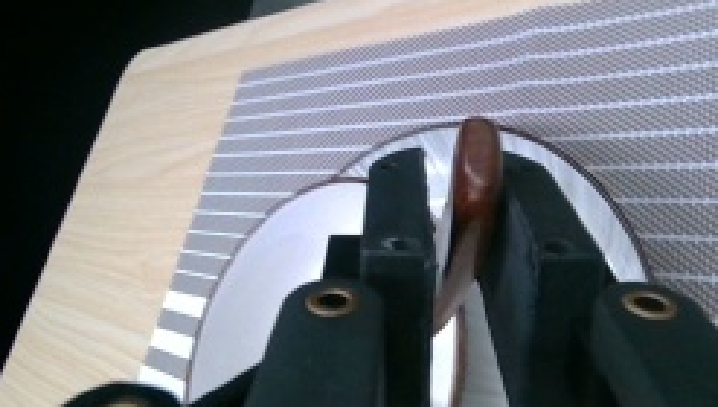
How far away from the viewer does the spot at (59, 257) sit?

20.5 in

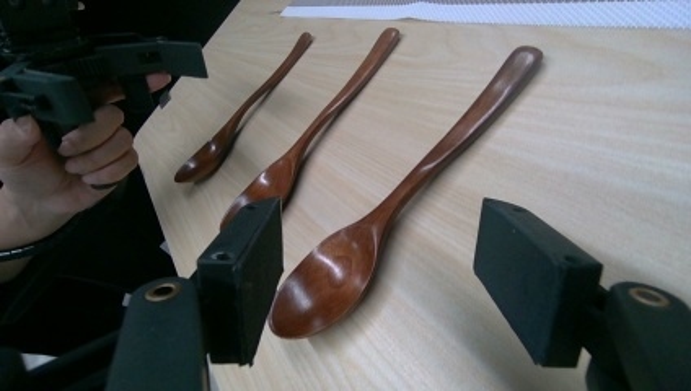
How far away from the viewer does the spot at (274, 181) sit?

9.3 in

